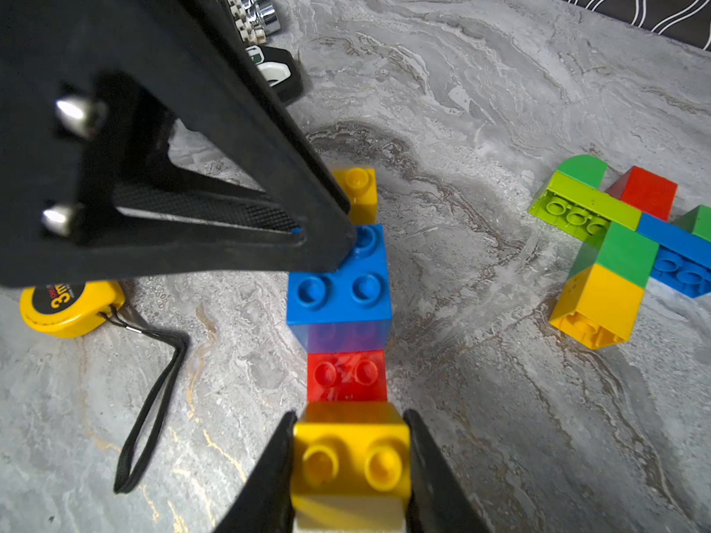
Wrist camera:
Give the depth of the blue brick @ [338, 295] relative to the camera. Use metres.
0.089 metres.
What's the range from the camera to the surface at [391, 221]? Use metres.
0.258 metres.
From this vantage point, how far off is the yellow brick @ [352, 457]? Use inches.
3.1 inches.
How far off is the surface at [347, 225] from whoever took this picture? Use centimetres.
8.3 centimetres.
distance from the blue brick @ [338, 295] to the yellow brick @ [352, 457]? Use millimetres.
40 millimetres.
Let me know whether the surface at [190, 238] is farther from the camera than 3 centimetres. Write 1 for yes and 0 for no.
1
